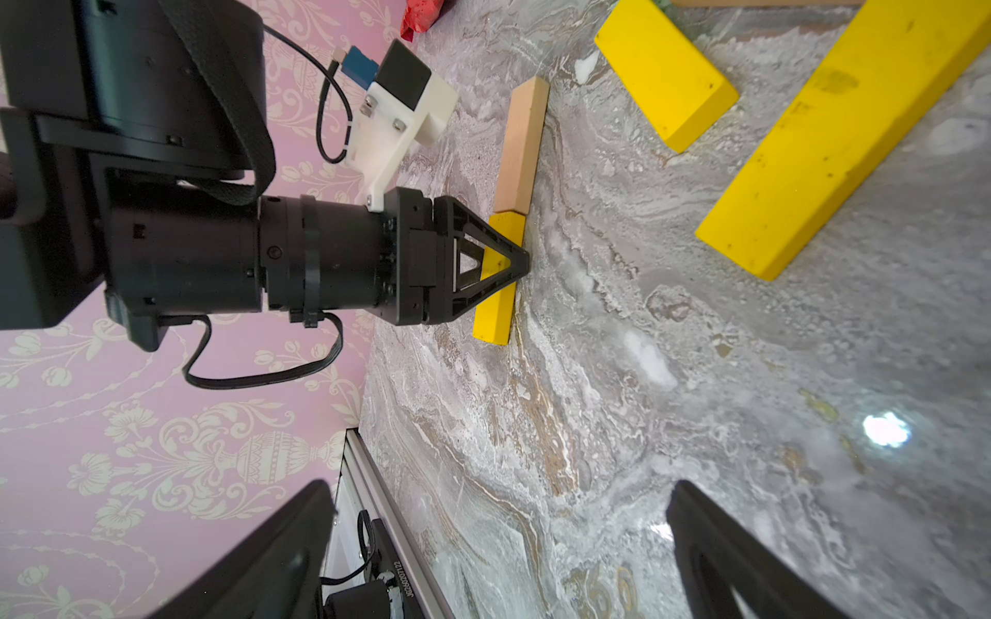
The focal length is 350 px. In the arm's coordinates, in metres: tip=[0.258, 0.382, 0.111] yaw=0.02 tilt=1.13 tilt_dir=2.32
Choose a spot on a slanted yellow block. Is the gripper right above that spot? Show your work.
Slanted yellow block: pixel (679, 88)
Where the gripper would land: (685, 470)
Gap right in the picture: about 0.029 m
Gap up in the picture: about 0.152 m
Picture right, in the arm's axes = (cos(yaw), sin(yaw)) = (cos(0.02), sin(0.02)) = (1.000, 0.020)
Picture up, in the arm's axes = (-sin(yaw), cos(yaw)) = (-0.020, 1.000)
Move = gap right * picture right + gap up * picture up = 0.029 * (1.000, 0.020) + 0.152 * (-0.020, 1.000) = (0.026, 0.153) m
Target = tip + move = (0.258, 0.382) + (0.026, 0.153) = (0.284, 0.535) m
Length of the move = sqrt(0.026^2 + 0.153^2) = 0.155 m
Lined up (within 0.02 m)? 0.155 >= 0.02, so no
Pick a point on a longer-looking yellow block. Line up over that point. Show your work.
Longer-looking yellow block: pixel (906, 46)
Where the gripper would land: (685, 470)
Gap right in the picture: about 0.089 m
Gap up in the picture: about 0.117 m
Picture right, in the arm's axes = (cos(yaw), sin(yaw)) = (cos(0.02), sin(0.02)) = (1.000, 0.020)
Picture up, in the arm's axes = (-sin(yaw), cos(yaw)) = (-0.020, 1.000)
Move = gap right * picture right + gap up * picture up = 0.089 * (1.000, 0.020) + 0.117 * (-0.020, 1.000) = (0.087, 0.119) m
Target = tip + move = (0.258, 0.382) + (0.087, 0.119) = (0.345, 0.501) m
Length of the move = sqrt(0.087^2 + 0.119^2) = 0.147 m
Lined up before moving (within 0.02 m)? 0.147 >= 0.02, so no
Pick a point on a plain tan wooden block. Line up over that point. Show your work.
Plain tan wooden block: pixel (528, 104)
Where the gripper would land: (685, 470)
Gap right in the picture: about -0.069 m
Gap up in the picture: about 0.219 m
Picture right, in the arm's axes = (cos(yaw), sin(yaw)) = (cos(0.02), sin(0.02)) = (1.000, 0.020)
Picture up, in the arm's axes = (-sin(yaw), cos(yaw)) = (-0.020, 1.000)
Move = gap right * picture right + gap up * picture up = -0.069 * (1.000, 0.020) + 0.219 * (-0.020, 1.000) = (-0.073, 0.218) m
Target = tip + move = (0.258, 0.382) + (-0.073, 0.218) = (0.185, 0.600) m
Length of the move = sqrt((-0.073)^2 + 0.218^2) = 0.230 m
Lined up before moving (within 0.02 m)? 0.230 >= 0.02, so no
